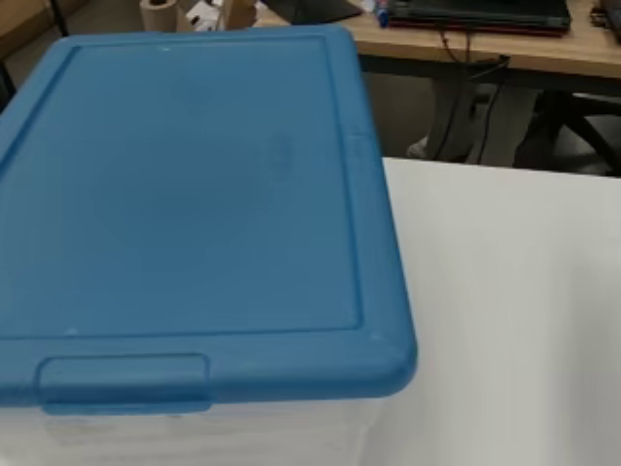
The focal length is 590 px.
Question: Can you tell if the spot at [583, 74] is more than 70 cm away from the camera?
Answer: Yes

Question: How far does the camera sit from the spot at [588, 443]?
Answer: 47.2 cm

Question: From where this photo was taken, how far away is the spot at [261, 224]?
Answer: 38.1 cm

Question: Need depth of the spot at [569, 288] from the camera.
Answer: 57.3 cm

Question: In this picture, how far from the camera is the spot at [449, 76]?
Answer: 114.7 cm

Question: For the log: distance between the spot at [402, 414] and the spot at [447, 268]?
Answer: 17.1 cm

